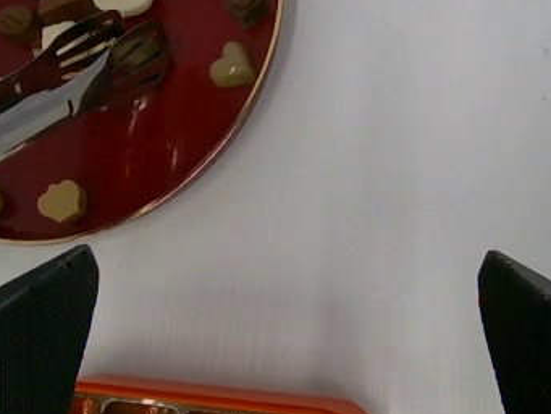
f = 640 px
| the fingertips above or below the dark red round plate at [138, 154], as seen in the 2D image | below |
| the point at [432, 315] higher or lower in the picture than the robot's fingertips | lower |
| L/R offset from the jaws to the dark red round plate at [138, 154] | left 9.8 centimetres |
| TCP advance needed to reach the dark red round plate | 19.0 centimetres |
